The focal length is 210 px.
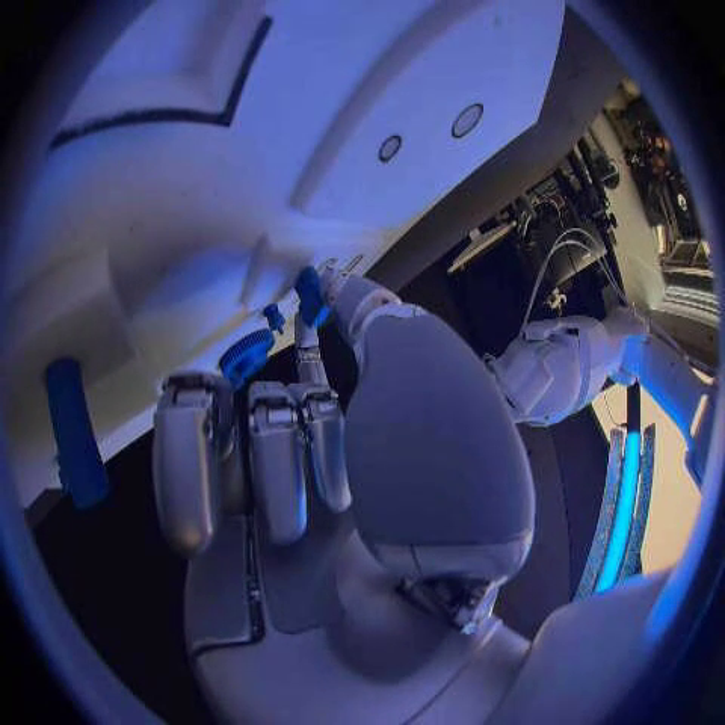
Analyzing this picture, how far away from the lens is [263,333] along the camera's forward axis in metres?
0.185

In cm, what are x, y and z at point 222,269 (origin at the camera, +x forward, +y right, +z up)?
(8.3, -6.5, 3.6)

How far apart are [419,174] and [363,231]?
5.1 cm

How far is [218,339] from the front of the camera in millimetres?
137

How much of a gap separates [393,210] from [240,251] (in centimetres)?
10.7

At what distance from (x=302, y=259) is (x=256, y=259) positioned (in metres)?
0.032

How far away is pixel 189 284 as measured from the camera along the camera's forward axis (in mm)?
73

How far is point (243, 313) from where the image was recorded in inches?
5.28

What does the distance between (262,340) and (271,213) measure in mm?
122

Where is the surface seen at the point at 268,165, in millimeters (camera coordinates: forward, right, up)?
(56, -32, 57)

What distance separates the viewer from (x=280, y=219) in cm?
8.2

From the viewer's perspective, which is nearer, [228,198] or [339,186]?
[228,198]

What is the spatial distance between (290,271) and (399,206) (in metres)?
0.087

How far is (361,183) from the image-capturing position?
0.087 m

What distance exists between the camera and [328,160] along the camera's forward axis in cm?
6.5

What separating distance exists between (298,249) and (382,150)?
0.062 metres

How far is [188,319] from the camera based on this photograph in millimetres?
89

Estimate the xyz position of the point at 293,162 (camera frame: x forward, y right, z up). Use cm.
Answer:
(6.2, -2.4, 6.1)

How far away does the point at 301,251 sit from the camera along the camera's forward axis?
0.361 feet
